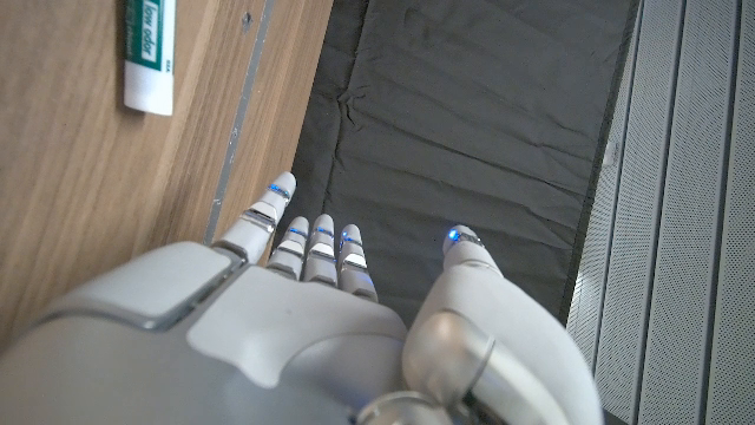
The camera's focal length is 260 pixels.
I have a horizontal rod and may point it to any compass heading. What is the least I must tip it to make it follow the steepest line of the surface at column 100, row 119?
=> approx. 0 degrees
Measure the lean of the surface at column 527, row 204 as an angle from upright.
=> approx. 4 degrees
